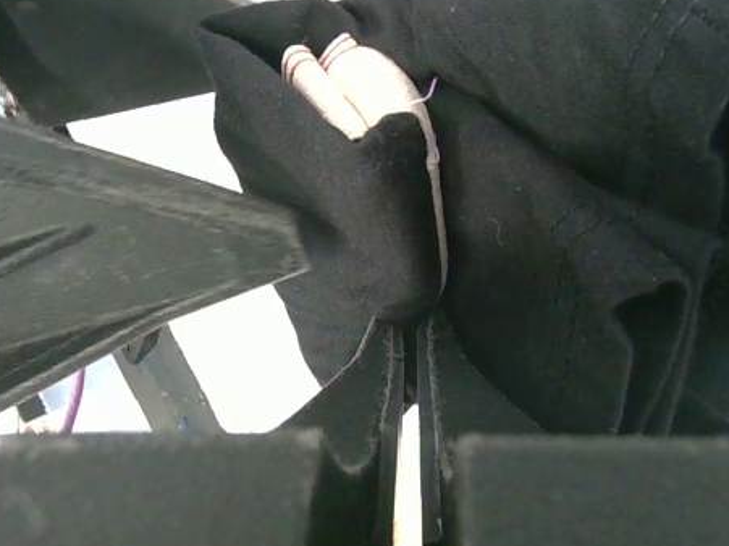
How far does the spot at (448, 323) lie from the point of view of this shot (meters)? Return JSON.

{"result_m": 0.127}

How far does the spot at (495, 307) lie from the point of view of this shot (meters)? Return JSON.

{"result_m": 0.114}

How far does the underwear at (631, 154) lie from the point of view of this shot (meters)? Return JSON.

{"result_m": 0.091}

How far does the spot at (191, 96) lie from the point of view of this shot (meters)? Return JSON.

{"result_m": 0.172}

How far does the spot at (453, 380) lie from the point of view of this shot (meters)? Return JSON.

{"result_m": 0.097}

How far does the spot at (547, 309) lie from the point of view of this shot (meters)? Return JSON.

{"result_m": 0.104}

